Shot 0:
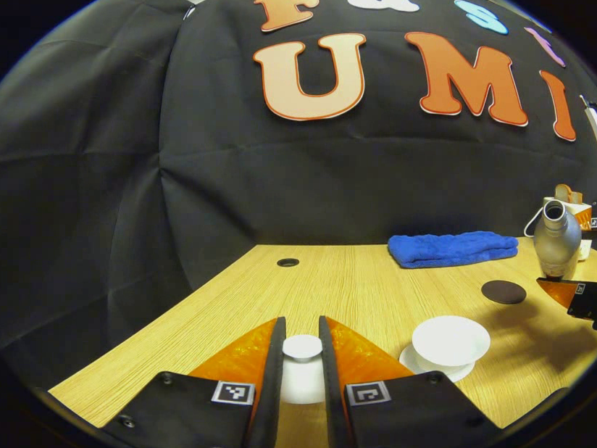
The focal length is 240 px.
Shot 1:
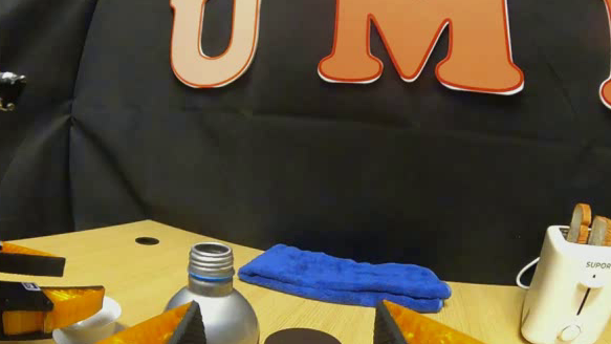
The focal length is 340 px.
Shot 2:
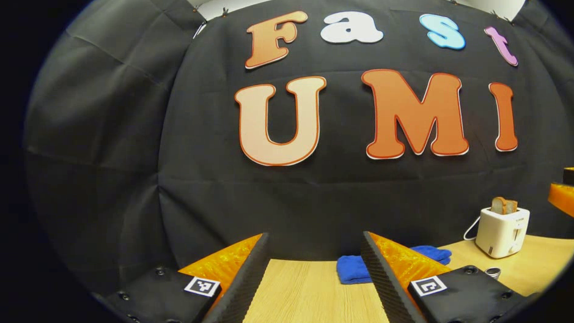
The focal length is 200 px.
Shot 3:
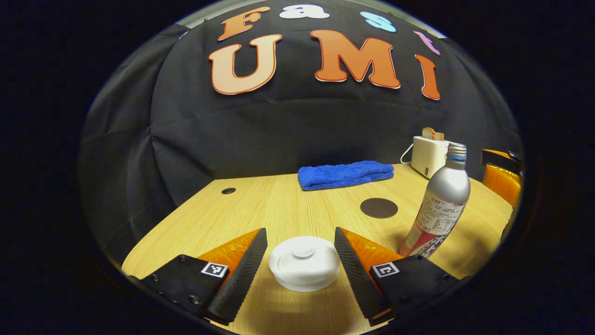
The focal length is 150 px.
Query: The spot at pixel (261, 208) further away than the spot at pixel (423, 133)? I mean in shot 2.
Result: yes
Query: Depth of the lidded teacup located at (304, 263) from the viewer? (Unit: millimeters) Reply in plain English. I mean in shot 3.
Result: The lidded teacup located at (304, 263) lies at roughly 118 millimetres from the camera.
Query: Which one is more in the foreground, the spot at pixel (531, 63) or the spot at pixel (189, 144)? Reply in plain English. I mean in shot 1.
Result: The spot at pixel (531, 63) and the spot at pixel (189, 144) differ in depth, and the closer of them is the spot at pixel (531, 63).
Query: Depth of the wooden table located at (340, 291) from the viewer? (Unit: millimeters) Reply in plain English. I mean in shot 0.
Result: Measured from the camera, the wooden table located at (340, 291) is 395 millimetres away.
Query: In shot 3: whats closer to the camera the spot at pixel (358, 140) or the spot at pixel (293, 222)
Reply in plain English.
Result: Comparing the spot at pixel (358, 140) with the spot at pixel (293, 222), the nearer to the camera is the spot at pixel (293, 222).
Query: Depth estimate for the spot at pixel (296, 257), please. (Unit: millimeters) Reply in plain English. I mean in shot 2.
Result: By my estimate, the spot at pixel (296, 257) is 604 millimetres from the camera.
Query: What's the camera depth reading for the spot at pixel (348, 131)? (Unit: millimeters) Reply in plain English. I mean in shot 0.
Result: The distance between the lens and the spot at pixel (348, 131) is 529 millimetres.
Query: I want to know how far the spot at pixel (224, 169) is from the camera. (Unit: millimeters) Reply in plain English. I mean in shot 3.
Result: The spot at pixel (224, 169) is at a depth of 580 millimetres.
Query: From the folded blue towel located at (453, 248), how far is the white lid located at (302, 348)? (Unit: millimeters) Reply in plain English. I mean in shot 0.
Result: The straight-line distance between the folded blue towel located at (453, 248) and the white lid located at (302, 348) is 511 millimetres.
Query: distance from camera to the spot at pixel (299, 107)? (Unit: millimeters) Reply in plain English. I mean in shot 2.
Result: The spot at pixel (299, 107) appears at a camera distance of 584 millimetres.
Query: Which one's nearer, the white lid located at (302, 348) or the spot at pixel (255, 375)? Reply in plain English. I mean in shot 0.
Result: Of the white lid located at (302, 348) and the spot at pixel (255, 375), the camera is closer to the spot at pixel (255, 375).
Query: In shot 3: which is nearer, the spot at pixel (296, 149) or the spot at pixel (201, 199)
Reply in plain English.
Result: Comparing how far the spot at pixel (296, 149) and the spot at pixel (201, 199) are from the camera, the nearer is the spot at pixel (201, 199).
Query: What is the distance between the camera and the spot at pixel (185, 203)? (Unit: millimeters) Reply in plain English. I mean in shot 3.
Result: The spot at pixel (185, 203) is at a depth of 381 millimetres.
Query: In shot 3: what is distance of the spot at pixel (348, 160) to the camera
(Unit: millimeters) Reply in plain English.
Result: The depth of the spot at pixel (348, 160) is 584 millimetres.
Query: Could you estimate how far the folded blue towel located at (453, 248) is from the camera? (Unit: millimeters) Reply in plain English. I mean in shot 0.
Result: The camera sees the folded blue towel located at (453, 248) at a depth of 462 millimetres.
